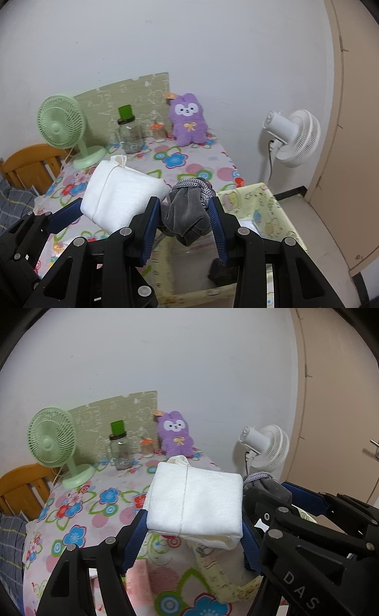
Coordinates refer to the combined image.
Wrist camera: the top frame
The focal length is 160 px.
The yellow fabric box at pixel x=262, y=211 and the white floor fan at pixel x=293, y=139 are 523 mm apart.
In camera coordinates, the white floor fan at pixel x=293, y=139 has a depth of 604 mm.
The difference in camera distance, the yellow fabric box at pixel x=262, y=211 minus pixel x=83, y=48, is -225 mm.
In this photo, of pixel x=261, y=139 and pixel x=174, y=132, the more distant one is pixel x=261, y=139.
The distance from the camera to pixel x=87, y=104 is 609 mm.
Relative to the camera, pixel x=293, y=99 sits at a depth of 729 mm.
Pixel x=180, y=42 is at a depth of 547 mm.
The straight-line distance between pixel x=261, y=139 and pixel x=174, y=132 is 512 mm.
